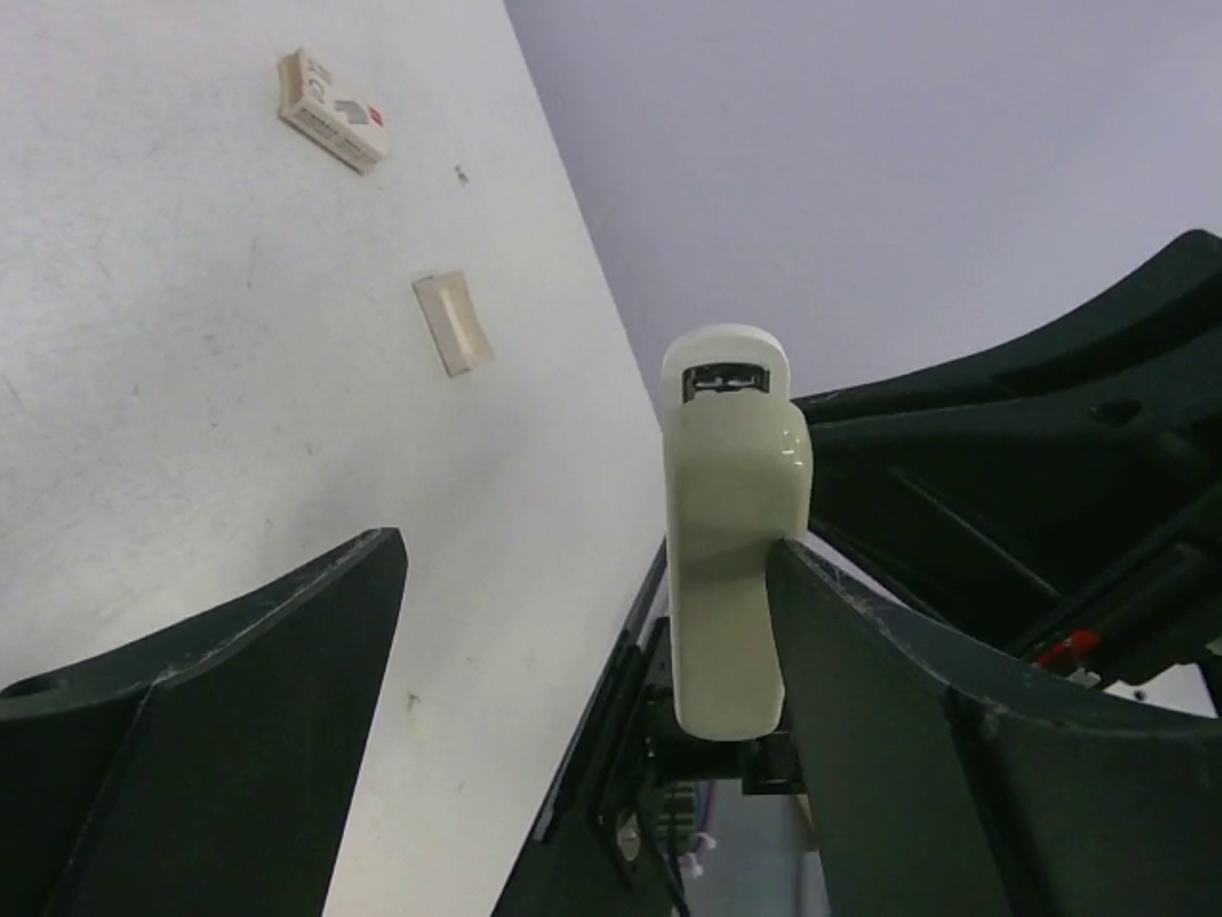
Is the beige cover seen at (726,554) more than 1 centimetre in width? yep
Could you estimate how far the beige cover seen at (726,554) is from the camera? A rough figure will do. roughly 15 centimetres
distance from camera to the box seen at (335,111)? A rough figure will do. roughly 34 centimetres
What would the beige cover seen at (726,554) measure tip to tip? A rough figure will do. roughly 10 centimetres
